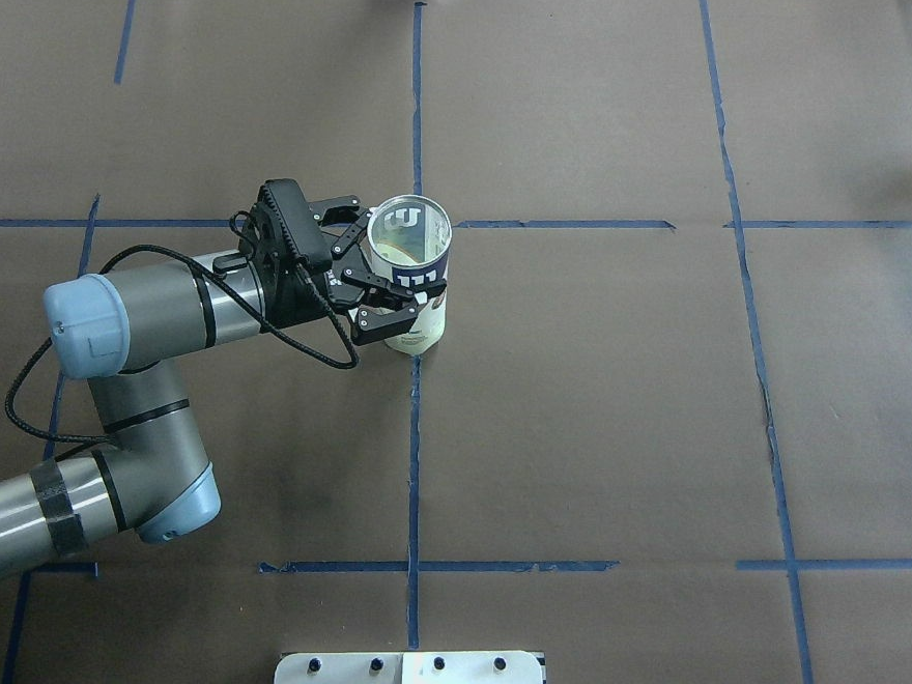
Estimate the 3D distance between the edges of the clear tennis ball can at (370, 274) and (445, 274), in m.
0.07
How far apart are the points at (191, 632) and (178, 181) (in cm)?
52.6
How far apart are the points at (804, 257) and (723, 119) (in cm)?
21.1
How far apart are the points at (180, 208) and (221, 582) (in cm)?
44.4
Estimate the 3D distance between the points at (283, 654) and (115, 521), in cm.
23.2
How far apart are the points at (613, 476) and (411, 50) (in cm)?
61.4
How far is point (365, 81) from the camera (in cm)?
97.4
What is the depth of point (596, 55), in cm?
98.9
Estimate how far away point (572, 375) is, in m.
0.83
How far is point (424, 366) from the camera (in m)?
0.83
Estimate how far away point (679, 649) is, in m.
0.73
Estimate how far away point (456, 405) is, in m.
0.82
